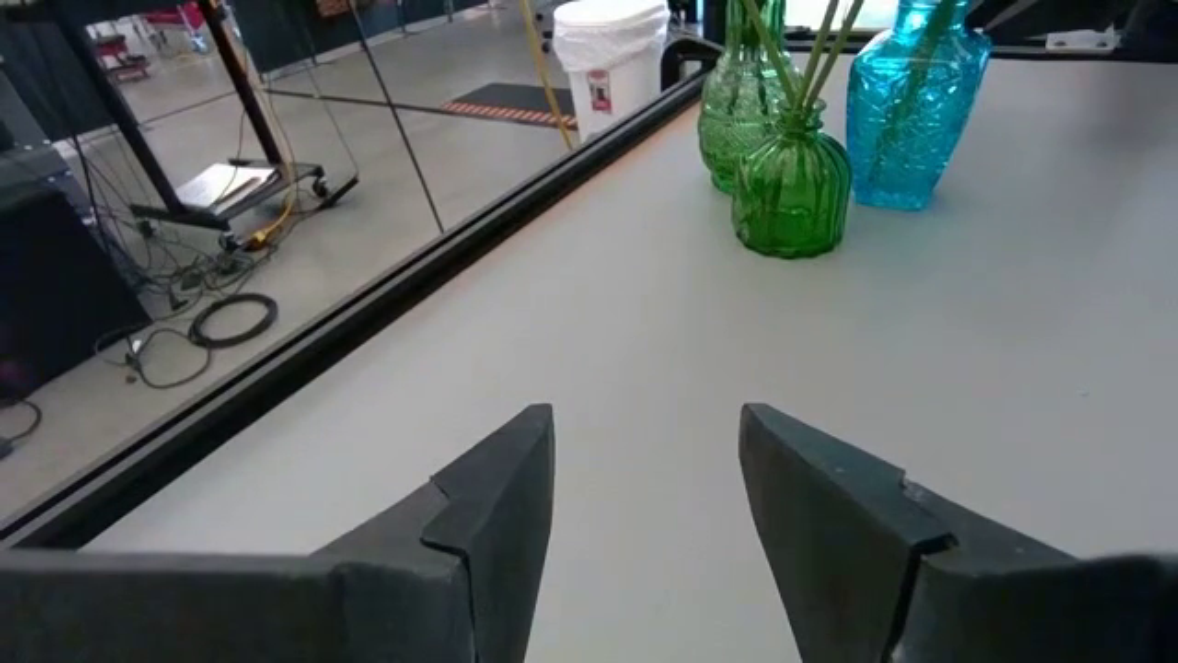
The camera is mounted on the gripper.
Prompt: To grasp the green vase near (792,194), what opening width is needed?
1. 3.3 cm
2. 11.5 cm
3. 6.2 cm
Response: 3.

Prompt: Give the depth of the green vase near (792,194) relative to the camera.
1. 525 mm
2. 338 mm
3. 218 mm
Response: 2.

